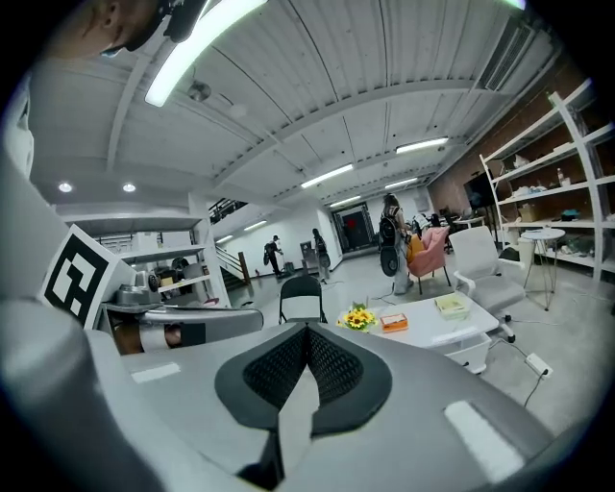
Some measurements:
Depth estimate for point (x=396, y=165), please. No need to be exact. Say it as you would aloud.
twelve feet

Please tell me the depth of point (x=339, y=121) as seen from the camera. No need to be exact. Say it as you would aloud.
six feet

Estimate the camera's range to point (x=386, y=131). No need to be exact. Say it as you would aloud.
seven feet

What distance is point (x=223, y=290) from the camera at? No need to be exact. Say it as you would aloud.
seven feet

Pick the nearer of point (x=358, y=315) and point (x=355, y=123).
point (x=358, y=315)

Using depth, how far is point (x=355, y=123) from point (x=175, y=251)? No need to be exact. Say it as you would aloud.
eleven feet

Say the depth of point (x=175, y=251). No need to be exact. Say it as you would aloud.
five feet

